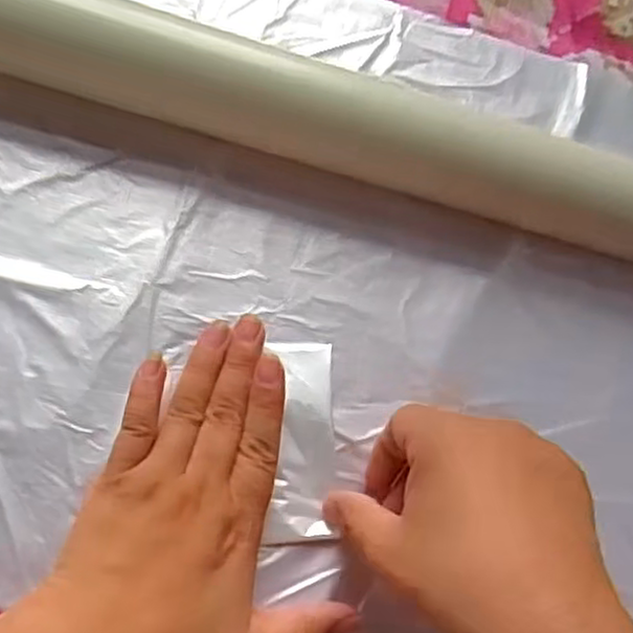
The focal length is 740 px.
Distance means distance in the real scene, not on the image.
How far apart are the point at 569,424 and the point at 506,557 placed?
0.129m

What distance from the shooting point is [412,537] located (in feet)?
0.827

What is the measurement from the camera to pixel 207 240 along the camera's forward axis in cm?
33.3

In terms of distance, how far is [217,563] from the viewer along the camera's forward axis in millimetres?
270

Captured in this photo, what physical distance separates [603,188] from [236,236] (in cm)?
16.3

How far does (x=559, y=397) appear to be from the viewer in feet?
1.141

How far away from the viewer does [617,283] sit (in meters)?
0.368

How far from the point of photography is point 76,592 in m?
0.245

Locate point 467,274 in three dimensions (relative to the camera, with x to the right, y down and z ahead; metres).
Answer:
(0.068, -0.016, 0.355)

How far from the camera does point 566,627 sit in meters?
0.215

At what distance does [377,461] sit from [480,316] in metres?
0.088

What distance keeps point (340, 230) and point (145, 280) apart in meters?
0.091

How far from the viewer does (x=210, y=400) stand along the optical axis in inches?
11.95

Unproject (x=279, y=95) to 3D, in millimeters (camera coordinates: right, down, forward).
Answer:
(-17, -92, 352)

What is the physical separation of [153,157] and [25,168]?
5.3 centimetres

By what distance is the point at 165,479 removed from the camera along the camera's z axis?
0.923ft

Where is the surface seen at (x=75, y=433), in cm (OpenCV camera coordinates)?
(-10.0, 5.0, 30.1)

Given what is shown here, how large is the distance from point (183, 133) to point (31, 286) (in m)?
0.094
